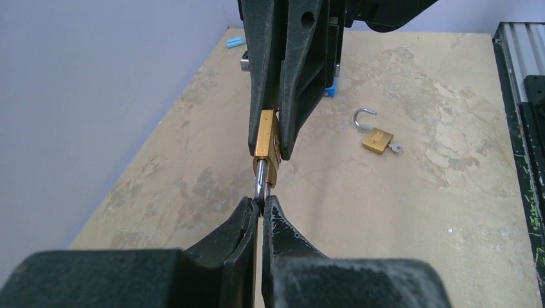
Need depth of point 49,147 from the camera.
44.2 centimeters.
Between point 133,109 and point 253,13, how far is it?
51.5 centimeters.
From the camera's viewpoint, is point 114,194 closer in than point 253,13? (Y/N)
N.
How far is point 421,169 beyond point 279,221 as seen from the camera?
36.2 centimeters.
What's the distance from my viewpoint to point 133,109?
58.3 centimeters.
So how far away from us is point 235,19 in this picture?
86.1 centimeters.
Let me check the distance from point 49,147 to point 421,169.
61.6 centimeters.
